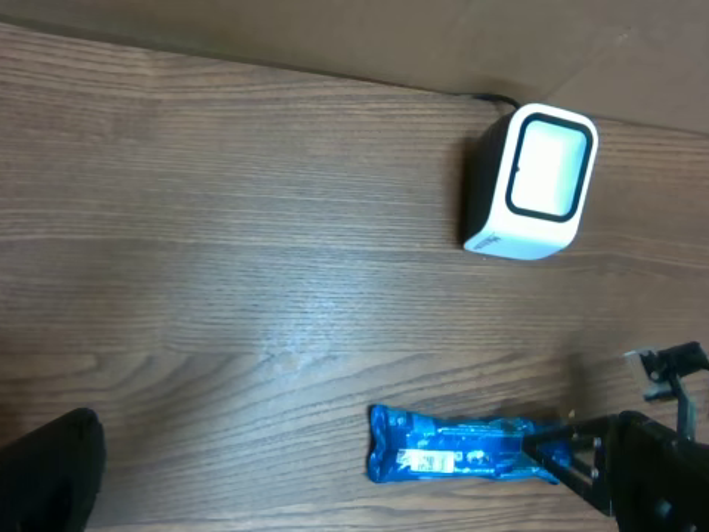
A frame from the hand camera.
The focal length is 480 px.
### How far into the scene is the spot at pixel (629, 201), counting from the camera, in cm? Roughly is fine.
53cm

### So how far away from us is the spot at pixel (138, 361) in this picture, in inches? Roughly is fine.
14in

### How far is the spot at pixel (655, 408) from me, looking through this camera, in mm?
495mm

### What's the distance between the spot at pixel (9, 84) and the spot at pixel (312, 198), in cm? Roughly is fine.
25cm

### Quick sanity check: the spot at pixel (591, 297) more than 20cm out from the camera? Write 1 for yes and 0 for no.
1

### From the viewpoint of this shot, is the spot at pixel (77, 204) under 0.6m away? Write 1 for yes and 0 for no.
1

